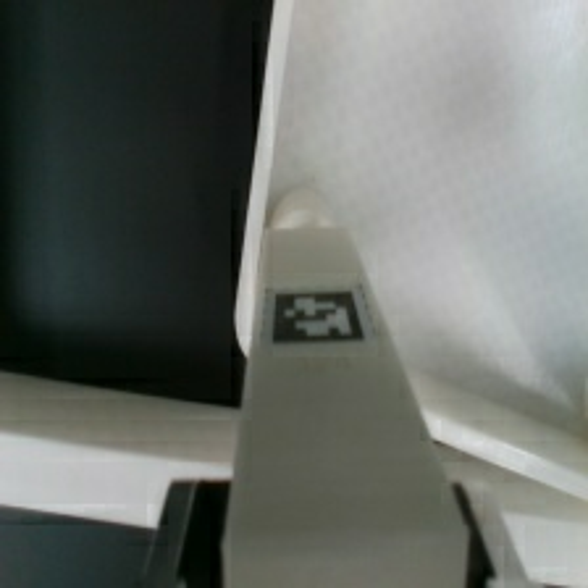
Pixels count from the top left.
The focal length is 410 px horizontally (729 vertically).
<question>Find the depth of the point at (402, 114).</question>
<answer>The camera depth at the point at (402, 114) is 18.1 centimeters.</answer>
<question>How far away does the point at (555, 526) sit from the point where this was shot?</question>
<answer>In this image, the depth of the point at (555, 526) is roughly 19.3 centimeters.</answer>
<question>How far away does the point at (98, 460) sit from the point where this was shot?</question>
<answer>From the viewpoint of this photo, the point at (98, 460) is 17.8 centimeters away.</answer>
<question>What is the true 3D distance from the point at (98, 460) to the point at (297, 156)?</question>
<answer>Taking depth into account, the point at (98, 460) and the point at (297, 156) are 11.3 centimeters apart.</answer>
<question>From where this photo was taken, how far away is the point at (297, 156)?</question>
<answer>The depth of the point at (297, 156) is 18.3 centimeters.</answer>
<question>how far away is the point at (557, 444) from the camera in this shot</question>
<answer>From the lens, the point at (557, 444) is about 20.0 centimeters away.</answer>
